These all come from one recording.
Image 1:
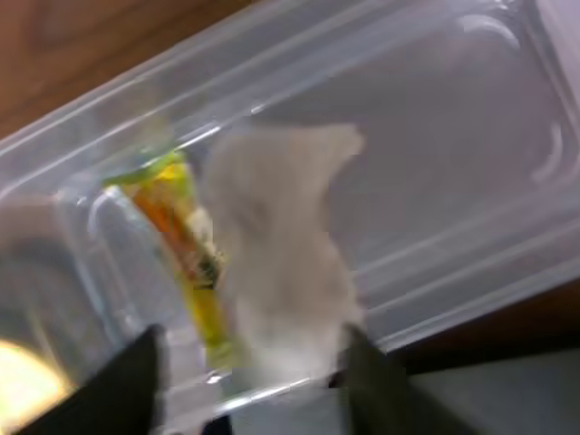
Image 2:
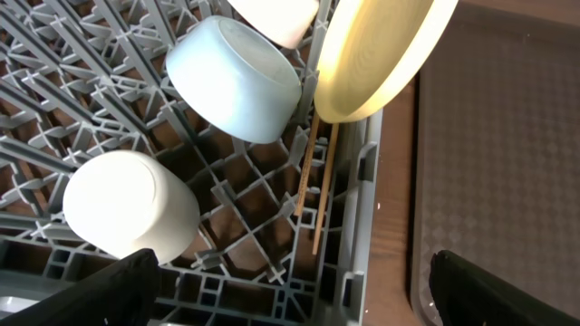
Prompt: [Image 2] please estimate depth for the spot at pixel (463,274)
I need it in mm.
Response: around 78 mm

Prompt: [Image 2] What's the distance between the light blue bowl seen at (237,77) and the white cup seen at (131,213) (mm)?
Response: around 112 mm

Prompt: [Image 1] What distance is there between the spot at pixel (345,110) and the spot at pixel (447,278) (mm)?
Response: around 119 mm

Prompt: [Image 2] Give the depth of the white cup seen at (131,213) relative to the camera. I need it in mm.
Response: around 172 mm

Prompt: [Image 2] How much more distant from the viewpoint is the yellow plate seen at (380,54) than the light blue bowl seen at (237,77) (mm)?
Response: around 47 mm

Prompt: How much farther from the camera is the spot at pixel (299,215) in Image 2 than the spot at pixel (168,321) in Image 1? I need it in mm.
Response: 38 mm

